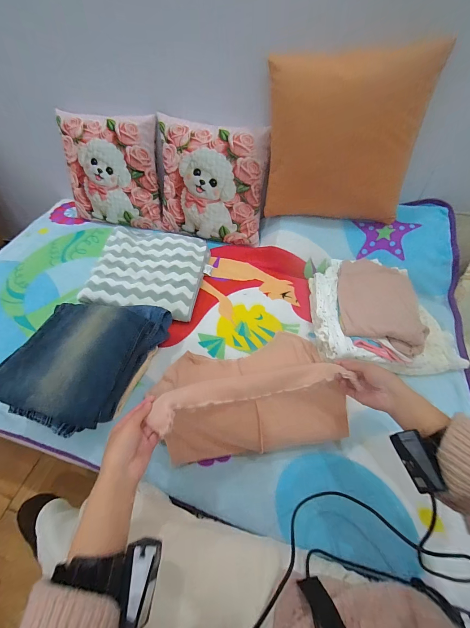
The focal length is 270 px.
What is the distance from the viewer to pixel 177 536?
0.378m

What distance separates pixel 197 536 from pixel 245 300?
22.53 inches

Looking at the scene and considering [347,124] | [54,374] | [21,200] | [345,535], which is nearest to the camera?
[345,535]

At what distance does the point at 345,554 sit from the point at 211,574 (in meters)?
0.271

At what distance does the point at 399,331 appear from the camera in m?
0.618

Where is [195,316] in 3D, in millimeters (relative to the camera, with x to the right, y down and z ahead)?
(-117, 6, 783)

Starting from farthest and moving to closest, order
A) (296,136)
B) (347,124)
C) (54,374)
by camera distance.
(296,136) > (347,124) > (54,374)

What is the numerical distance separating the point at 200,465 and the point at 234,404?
19.0cm

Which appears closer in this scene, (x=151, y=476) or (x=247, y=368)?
(x=151, y=476)

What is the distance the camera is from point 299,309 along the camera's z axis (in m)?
0.795

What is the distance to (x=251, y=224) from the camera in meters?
0.919

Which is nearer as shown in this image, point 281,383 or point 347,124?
point 281,383

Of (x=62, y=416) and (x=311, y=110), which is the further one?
(x=311, y=110)

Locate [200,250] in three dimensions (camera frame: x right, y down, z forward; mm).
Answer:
(-119, -216, 915)

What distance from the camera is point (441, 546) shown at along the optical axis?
0.444 meters

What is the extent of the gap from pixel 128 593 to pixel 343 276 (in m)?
0.774

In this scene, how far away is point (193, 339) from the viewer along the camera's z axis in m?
0.739

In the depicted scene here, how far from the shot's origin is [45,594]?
0.240 m

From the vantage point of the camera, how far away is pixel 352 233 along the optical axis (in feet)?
2.691

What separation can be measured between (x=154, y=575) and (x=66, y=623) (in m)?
0.079

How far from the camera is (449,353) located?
65.6cm

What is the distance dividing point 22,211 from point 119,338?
135.6 cm

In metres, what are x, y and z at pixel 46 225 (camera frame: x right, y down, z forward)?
(-0.774, -0.363, 1.098)
